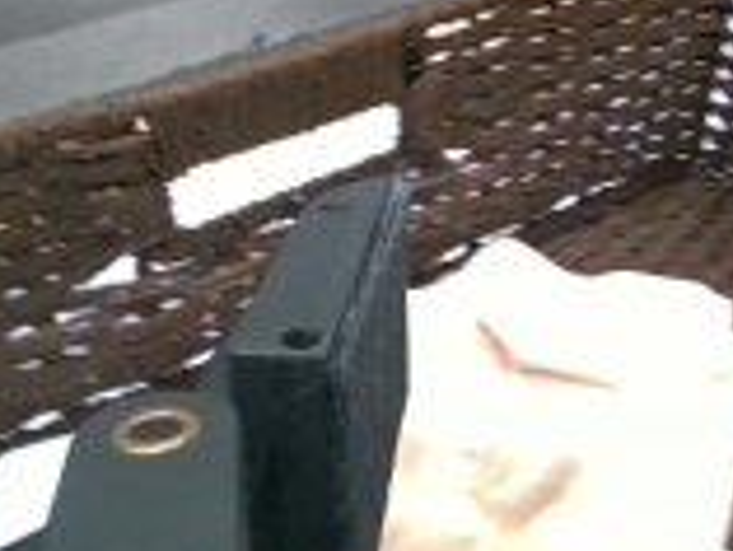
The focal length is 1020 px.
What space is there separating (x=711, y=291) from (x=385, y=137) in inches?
5.00

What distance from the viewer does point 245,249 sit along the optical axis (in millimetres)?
319

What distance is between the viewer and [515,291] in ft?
1.178

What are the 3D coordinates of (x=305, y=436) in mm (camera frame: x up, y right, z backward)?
(-12, -4, -76)

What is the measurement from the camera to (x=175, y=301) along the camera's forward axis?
316 mm

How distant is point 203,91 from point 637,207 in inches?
7.72

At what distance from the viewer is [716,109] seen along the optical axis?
1.305 feet

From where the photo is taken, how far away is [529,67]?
339mm

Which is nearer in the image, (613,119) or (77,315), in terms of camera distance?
(77,315)

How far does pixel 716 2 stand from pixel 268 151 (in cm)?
18.5

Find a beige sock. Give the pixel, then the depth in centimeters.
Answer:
(567, 520), 28.2 centimeters

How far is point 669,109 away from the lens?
0.391 m

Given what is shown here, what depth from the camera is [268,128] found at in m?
0.299

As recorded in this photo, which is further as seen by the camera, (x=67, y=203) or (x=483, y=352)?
(x=483, y=352)

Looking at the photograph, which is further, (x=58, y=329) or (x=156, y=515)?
(x=58, y=329)

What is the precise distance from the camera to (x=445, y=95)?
32.7cm

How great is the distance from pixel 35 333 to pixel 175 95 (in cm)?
7.8

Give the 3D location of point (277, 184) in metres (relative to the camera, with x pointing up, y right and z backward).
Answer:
(0.028, -0.026, -0.313)
